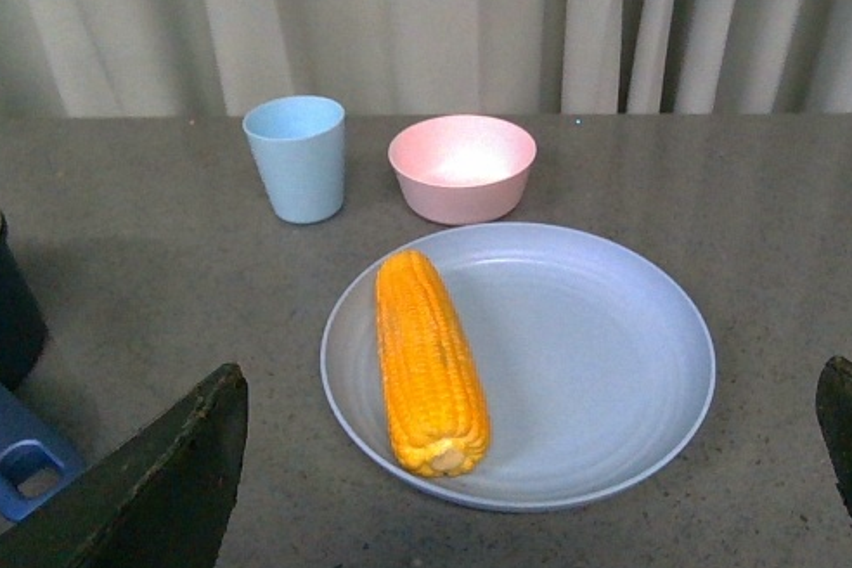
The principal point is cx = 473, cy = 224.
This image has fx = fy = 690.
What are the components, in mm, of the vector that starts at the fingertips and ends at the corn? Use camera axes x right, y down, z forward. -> (-23, 75, 228)
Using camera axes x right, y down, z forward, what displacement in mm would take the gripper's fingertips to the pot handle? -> (-186, 63, 159)
